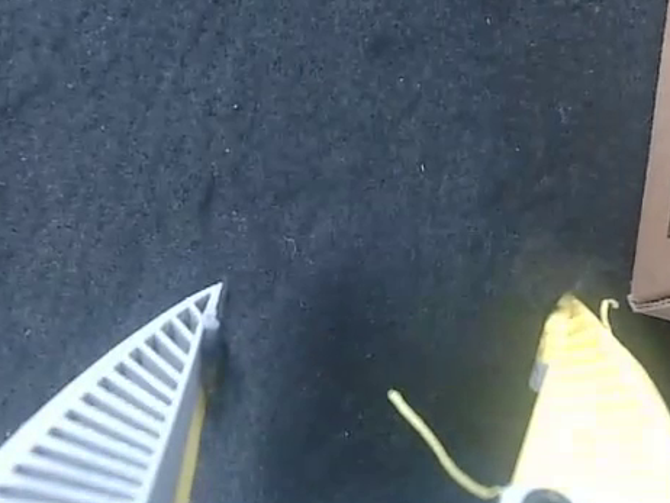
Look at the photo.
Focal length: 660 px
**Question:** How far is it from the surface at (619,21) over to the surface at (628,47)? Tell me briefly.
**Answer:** It's about 0.3 inches.

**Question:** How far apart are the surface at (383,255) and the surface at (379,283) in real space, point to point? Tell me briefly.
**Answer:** It's about 0.3 inches.

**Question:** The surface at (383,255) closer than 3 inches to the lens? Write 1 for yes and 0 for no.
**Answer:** 0

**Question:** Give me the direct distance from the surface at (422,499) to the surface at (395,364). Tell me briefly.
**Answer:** I get 1.2 inches.

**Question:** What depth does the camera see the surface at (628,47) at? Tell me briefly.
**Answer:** About 7.2 inches.

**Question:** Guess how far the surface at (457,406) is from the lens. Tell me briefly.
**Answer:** Its depth is about 6.4 inches.

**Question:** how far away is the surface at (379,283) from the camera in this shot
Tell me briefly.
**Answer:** It's roughly 6.6 inches from the lens.

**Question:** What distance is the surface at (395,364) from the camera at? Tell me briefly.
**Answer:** It's roughly 6.4 inches from the lens.

